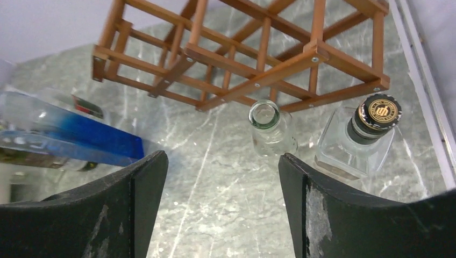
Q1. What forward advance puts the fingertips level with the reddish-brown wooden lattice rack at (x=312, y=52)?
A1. Approximately 0.137 m.

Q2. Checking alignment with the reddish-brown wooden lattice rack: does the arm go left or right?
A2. Right.

